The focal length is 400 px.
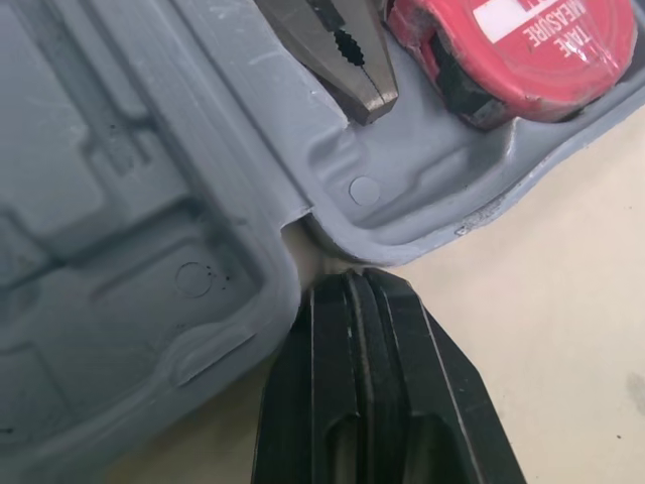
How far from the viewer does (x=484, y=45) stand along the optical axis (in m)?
0.10

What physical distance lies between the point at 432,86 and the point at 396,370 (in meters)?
0.09

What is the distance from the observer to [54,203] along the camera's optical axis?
7.9 cm

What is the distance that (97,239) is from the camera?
8.1 centimetres

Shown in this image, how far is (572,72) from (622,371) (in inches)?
3.51

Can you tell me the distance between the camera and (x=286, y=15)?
9.9cm

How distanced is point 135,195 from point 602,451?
0.14m

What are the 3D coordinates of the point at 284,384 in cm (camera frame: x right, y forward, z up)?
(-0.7, 6.4, -2.4)

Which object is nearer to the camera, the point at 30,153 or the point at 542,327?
the point at 30,153

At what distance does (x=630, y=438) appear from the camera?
115 millimetres

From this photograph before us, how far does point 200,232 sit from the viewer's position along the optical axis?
8.7 cm

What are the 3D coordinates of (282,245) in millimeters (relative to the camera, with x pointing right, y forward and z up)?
(-9, 79, -2)

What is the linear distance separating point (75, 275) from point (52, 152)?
0.083 ft

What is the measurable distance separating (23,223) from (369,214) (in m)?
0.07

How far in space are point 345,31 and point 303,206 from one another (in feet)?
0.16

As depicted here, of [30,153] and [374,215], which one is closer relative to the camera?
[30,153]

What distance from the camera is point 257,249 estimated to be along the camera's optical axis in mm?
78

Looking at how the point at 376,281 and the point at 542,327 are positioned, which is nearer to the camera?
the point at 376,281

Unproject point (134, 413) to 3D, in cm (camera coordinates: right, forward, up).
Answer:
(-3.2, 6.6, -3.0)

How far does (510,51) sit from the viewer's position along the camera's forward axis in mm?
104

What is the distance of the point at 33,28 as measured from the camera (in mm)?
85
